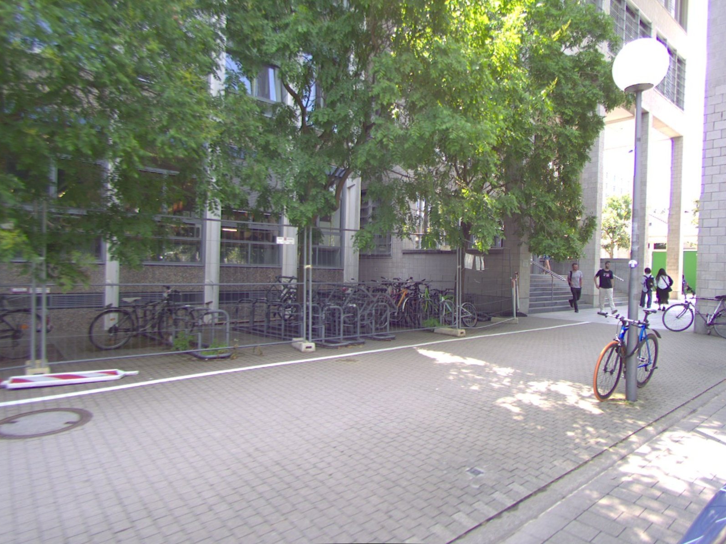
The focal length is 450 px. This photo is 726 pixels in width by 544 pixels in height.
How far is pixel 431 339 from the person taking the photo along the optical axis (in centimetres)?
853

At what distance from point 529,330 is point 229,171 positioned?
7.26 m

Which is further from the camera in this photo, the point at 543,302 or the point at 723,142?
the point at 543,302

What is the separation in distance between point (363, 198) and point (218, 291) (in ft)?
25.9

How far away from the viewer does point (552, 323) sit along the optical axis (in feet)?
38.2

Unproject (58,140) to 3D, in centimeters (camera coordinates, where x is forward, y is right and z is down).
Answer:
(462, -308, -128)

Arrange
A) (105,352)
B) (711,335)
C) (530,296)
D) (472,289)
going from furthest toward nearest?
(472,289) > (530,296) > (711,335) > (105,352)

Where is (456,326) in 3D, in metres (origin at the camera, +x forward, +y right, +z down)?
(10.16, 2.12, 1.19)

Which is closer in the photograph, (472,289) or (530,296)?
(530,296)

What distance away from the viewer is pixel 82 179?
5.76m

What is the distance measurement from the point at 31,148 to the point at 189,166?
1.75 meters

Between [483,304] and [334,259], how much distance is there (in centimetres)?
598

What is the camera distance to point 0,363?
20.9 feet

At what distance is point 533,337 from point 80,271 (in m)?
7.81

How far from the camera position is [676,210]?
24828mm

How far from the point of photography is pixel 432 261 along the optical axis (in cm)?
1726

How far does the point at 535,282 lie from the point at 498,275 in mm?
3729

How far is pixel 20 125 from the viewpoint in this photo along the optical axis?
4.52 m

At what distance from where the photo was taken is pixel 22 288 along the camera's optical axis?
520 centimetres

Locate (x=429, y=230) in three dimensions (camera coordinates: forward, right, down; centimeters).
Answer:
(852, 127, -76)

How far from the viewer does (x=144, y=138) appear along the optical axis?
5298 millimetres

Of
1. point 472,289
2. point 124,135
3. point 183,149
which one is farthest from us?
point 472,289

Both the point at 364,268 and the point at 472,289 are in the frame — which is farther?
the point at 364,268
